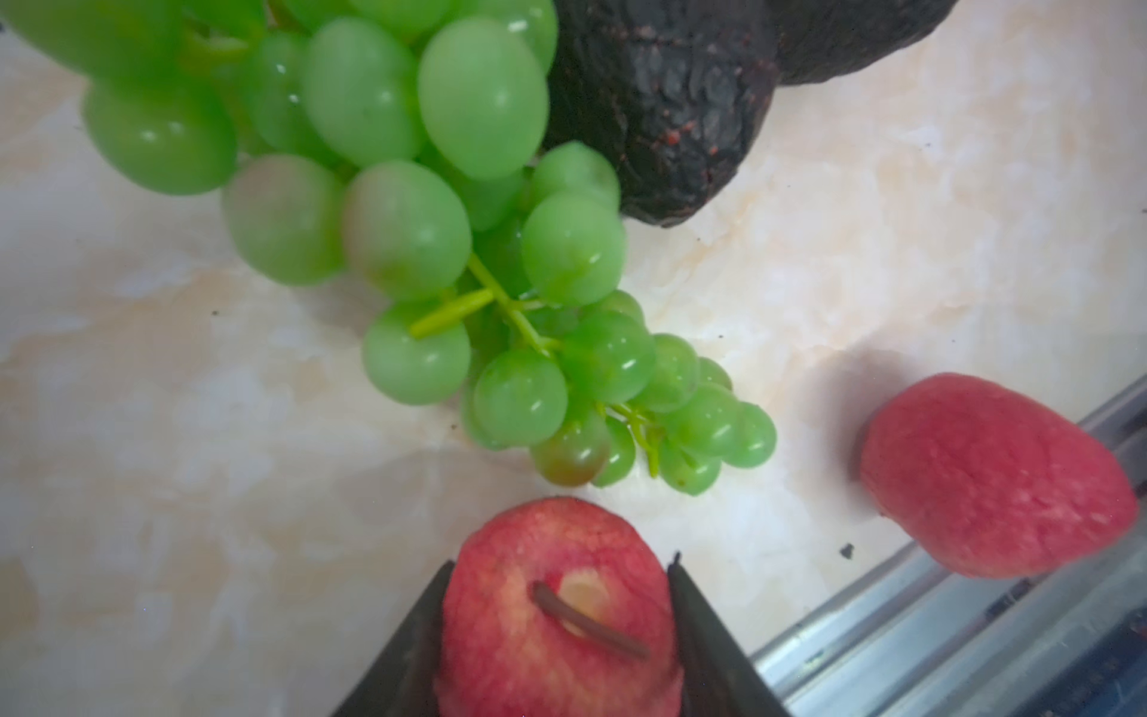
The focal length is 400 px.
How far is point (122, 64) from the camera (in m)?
0.06
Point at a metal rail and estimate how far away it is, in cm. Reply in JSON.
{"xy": [931, 620], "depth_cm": 16.1}
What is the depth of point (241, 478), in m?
0.10
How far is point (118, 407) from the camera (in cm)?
9.5
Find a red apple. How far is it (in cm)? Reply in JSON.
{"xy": [559, 626], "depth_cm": 6.6}
